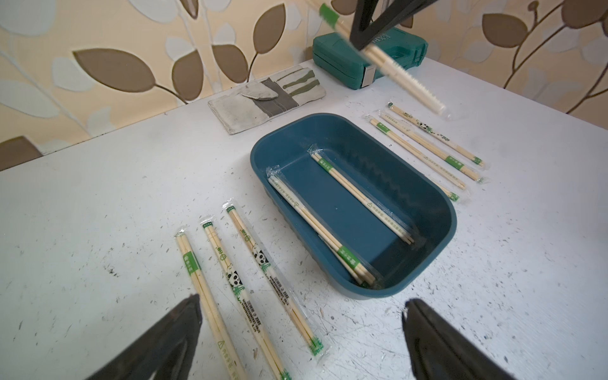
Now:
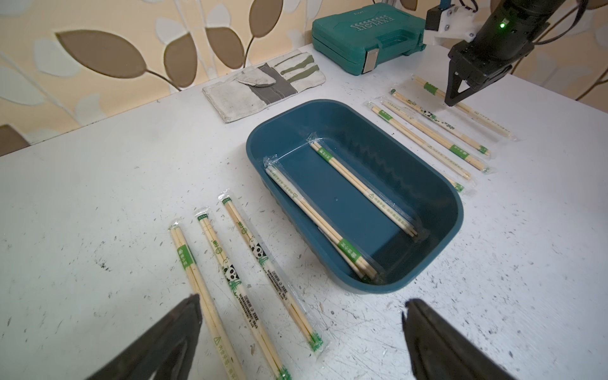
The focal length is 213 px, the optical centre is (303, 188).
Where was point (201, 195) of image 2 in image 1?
[206, 204]
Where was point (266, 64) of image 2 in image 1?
[269, 78]
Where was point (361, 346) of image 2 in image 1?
[360, 350]
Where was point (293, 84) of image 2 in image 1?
[294, 97]
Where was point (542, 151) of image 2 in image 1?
[534, 162]
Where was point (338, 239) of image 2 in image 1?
[338, 247]
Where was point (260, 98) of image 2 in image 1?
[263, 110]
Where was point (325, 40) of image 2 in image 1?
[325, 56]
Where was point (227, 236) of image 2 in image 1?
[230, 243]
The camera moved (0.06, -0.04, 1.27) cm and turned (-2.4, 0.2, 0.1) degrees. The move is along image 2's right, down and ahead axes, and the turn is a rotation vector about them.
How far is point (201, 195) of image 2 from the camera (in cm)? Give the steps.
In image 1: (206, 204)
Lens distortion: small
Corrected for the turn = (206, 204) rotated by (2.4, -0.2, -0.1) degrees = (205, 195)
Disparity in x = 205 - 201 = 4 px, too small to triangulate
Depth by eye ≈ 30.7 cm
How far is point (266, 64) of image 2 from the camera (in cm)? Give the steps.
In image 1: (269, 78)
Lens distortion: small, but non-square pixels can throw off triangulation
Depth by eye ≈ 49.9 cm
